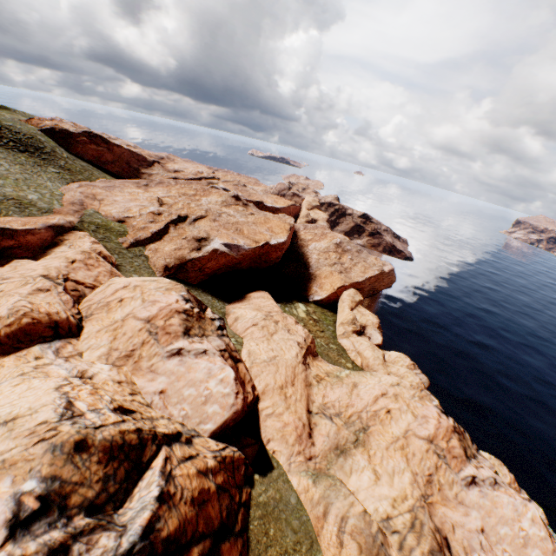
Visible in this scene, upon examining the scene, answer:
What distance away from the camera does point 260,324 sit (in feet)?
107

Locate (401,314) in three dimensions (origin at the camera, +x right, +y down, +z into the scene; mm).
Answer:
(26385, 7684, 59250)

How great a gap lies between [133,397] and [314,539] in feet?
47.3

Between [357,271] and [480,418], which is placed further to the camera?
[357,271]

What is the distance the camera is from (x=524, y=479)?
3228 cm

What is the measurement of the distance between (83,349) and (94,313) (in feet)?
12.2

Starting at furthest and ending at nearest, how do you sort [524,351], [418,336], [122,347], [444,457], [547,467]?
[524,351] > [418,336] > [547,467] > [444,457] > [122,347]

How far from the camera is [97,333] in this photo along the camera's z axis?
2181cm

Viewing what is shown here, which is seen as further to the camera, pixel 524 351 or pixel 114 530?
pixel 524 351

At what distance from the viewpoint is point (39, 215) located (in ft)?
112

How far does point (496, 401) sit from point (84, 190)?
240ft

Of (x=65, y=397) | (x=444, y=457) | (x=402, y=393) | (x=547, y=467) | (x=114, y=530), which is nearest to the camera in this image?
(x=114, y=530)

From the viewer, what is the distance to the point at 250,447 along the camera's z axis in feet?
67.8

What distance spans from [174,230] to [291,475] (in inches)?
1453

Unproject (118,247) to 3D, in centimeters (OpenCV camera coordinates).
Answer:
(-2129, -412, 3712)

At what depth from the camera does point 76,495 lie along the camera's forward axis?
1015 centimetres

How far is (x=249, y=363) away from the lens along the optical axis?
2658 centimetres

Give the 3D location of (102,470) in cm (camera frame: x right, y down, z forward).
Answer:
(-706, 777, 1122)

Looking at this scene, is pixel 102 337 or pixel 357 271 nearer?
pixel 102 337

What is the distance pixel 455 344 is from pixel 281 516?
163 feet

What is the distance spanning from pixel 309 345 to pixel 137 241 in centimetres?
2775

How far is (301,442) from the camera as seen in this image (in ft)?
74.1

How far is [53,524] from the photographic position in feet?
30.1
